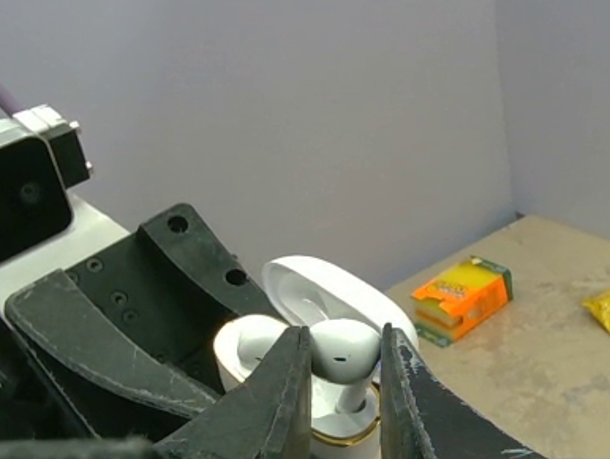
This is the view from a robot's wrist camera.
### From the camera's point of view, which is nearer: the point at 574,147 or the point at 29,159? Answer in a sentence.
Comparing the point at 574,147 with the point at 29,159, the nearer to the camera is the point at 29,159.

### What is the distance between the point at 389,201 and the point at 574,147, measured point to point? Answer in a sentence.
The direct distance between the point at 389,201 and the point at 574,147 works out to 278 millimeters.

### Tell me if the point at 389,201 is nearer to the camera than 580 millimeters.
No.

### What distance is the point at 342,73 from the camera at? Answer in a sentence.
The point at 342,73 lies at roughly 838 millimeters from the camera.

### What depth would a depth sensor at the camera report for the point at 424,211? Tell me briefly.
The point at 424,211 sits 959 millimeters from the camera.

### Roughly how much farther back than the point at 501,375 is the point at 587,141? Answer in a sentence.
The difference in camera distance, the point at 587,141 minus the point at 501,375, is 165 millimeters.

